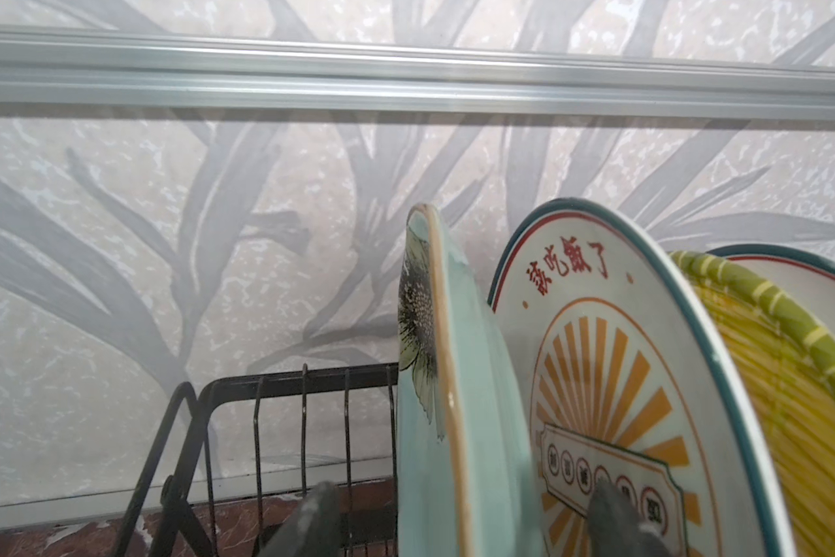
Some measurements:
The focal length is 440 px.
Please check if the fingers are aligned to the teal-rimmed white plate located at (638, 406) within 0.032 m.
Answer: No.
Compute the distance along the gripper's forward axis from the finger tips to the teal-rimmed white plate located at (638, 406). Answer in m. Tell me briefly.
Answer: Still 0.047 m.
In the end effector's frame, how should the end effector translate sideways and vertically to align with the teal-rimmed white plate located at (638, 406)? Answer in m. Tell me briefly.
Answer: Move 0.058 m right and 0.020 m down.
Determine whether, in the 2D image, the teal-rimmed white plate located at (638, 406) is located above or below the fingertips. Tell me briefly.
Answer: In the 2D image, the teal-rimmed white plate located at (638, 406) is above the fingertips.
